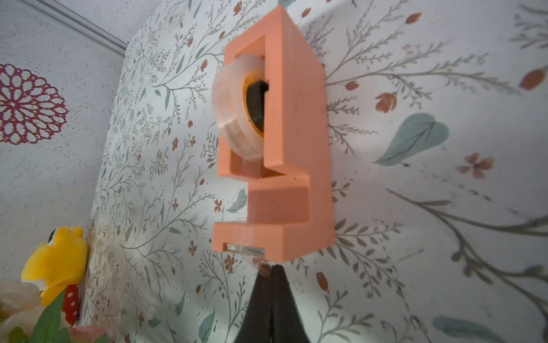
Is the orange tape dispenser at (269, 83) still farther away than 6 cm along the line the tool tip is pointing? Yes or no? no
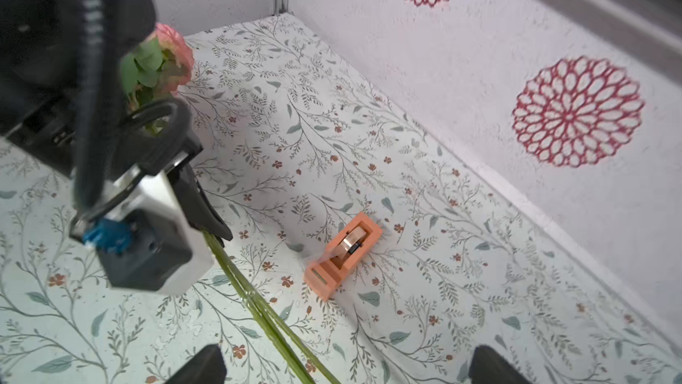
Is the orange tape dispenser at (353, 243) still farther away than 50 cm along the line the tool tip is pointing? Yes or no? no
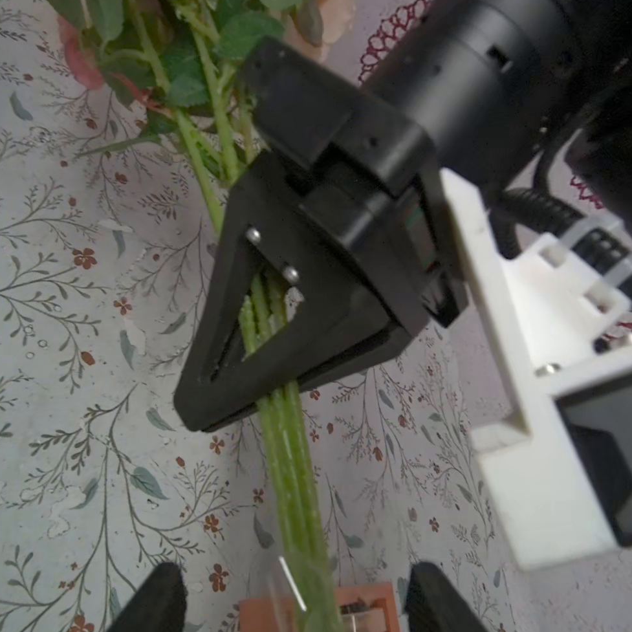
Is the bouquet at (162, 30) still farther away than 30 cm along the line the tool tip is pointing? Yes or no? no
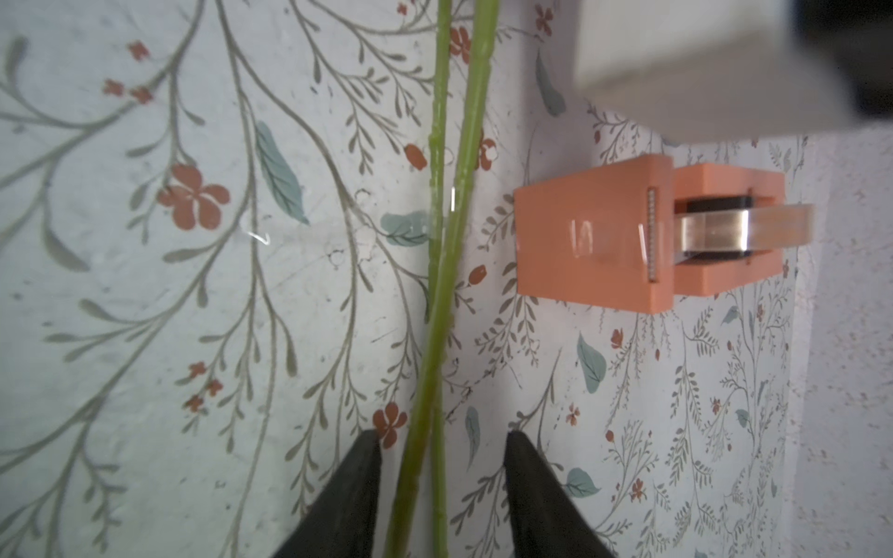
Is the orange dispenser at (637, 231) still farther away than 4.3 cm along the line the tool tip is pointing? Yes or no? no
